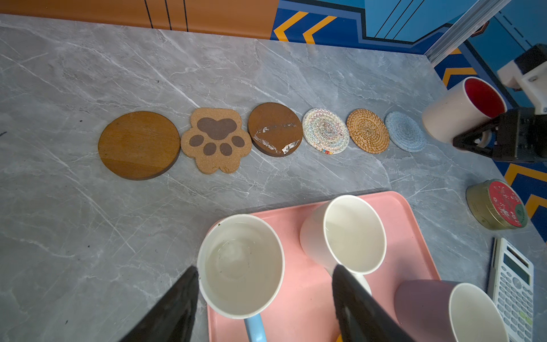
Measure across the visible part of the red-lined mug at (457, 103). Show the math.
True span ≈ 7.2 cm
Edges: (449, 89), (472, 127)
Span in pixels = √((472 − 449)² + (127 − 89)²) = 44 px
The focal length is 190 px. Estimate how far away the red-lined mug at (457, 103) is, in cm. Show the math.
Distance = focal length × true span / span in pixels = 190 × 7.2 / 44 = 31.1 cm
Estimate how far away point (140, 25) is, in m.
0.415
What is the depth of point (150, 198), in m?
0.282
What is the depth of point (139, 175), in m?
0.280
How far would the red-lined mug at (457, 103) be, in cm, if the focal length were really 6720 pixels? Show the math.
Distance = focal length × true span / span in pixels = 6720 × 7.2 / 44 = 1099.6 cm
